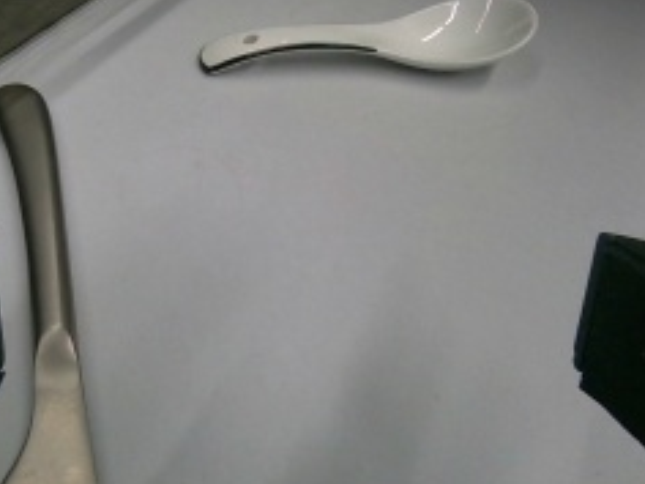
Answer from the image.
Along the camera's viewing axis, how much farther is the point at (x=485, y=326) than the knife located at (x=45, y=337)? Give it in cm.
roughly 3.2 centimeters
Of the two, the point at (x=165, y=334) and the point at (x=547, y=321), which one is farther back?
the point at (x=547, y=321)
What distance separates the knife located at (x=45, y=337) from the point at (x=211, y=395)? Give it in cm.
roughly 4.7 centimeters
For this image, determine the depth of the point at (x=211, y=20). Give it in cm.
roughly 25.1 centimeters
The point at (x=165, y=334) and the point at (x=487, y=397): distance? Give it in cm.
roughly 8.8 centimeters
